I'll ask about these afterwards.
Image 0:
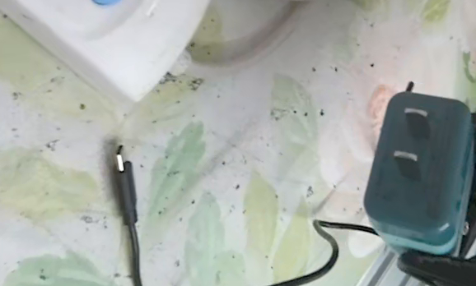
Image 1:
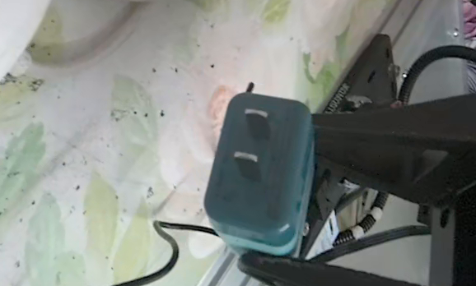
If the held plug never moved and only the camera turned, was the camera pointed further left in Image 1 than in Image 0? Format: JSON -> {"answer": "no"}
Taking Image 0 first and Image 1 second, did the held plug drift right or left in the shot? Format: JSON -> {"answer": "left"}
